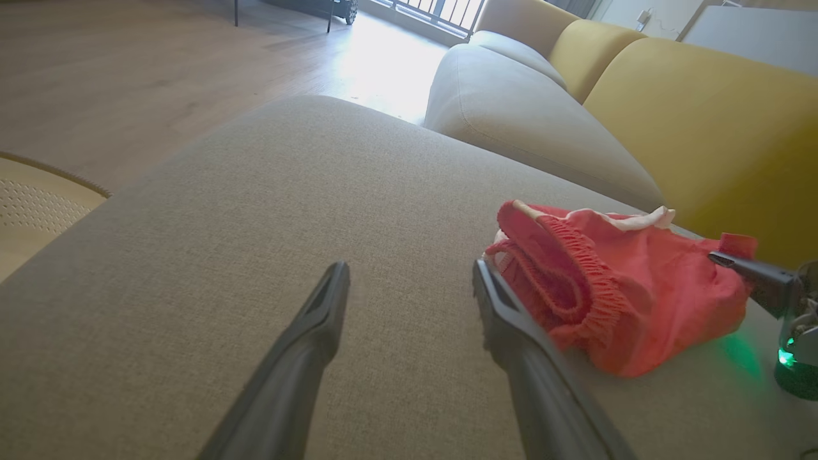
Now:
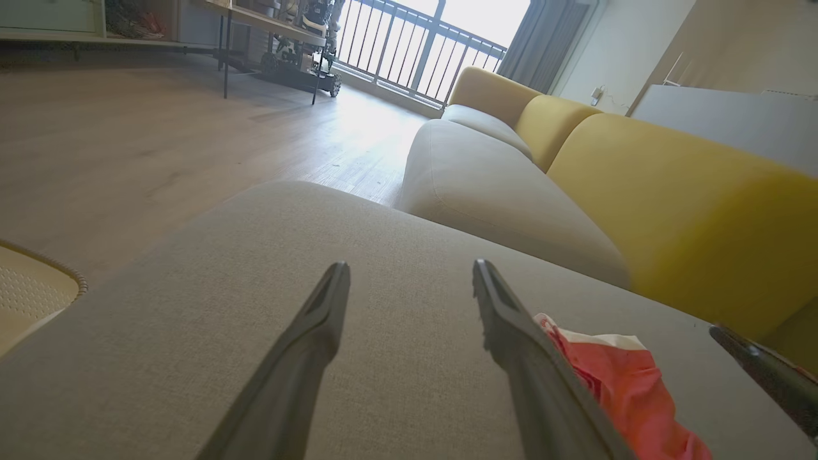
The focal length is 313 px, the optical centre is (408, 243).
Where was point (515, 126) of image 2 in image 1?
[548, 55]
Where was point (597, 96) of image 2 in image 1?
[643, 20]
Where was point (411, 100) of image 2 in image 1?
[434, 28]
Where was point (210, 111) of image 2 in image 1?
[222, 39]
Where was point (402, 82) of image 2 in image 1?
[424, 7]
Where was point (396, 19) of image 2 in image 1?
out of view
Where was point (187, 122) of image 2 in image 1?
[199, 51]
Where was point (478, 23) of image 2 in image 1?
out of view
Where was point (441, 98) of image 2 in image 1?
[466, 26]
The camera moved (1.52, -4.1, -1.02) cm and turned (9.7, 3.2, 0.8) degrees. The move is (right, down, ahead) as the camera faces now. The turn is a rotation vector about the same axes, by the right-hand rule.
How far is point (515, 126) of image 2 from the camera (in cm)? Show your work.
Same point in image 1: (548, 55)
Lens distortion: small
Without the rotation = (548, 55) rotated by (-9.7, -3.2, -0.8) degrees = (515, 123)
Disparity in y = 123 − 126 = -3 px, too small to triangulate
Depth ≈ 274.3 cm
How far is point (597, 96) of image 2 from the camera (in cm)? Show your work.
Same point in image 1: (643, 20)
Lens distortion: too large to triangulate
Depth ≈ 214.5 cm
